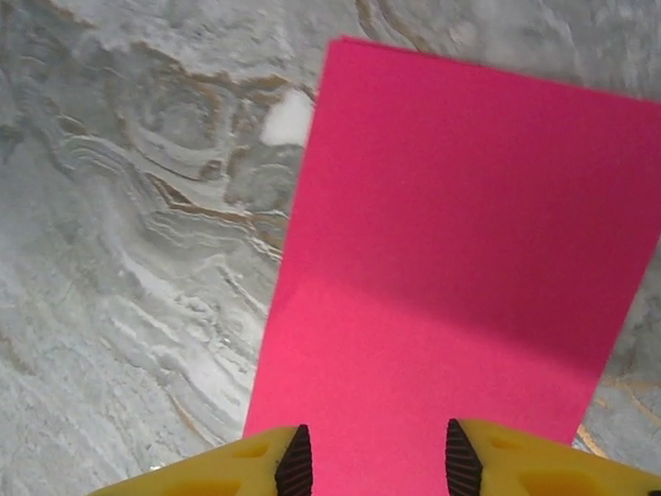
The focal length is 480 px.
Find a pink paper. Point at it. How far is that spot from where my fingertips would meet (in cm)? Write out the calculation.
Where the fingertips would meet: at (377, 444), depth ≈ 9.3 cm
Pink paper: at (481, 211), depth ≈ 12.5 cm
Ahead = object depth − fingertip depth = 12.5 − 9.3 = 3.2 cm
Right of the fingertips ≈ 2.8 cm
Down from the fingertips ≈ -4.9 cm
Total distance = √(ahead² + right² + down²) = √(3.2² + 2.8² + (-4.9)²) = 6.5 cm
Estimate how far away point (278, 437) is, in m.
0.083
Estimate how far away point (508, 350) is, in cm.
12.7
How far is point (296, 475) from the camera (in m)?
0.082
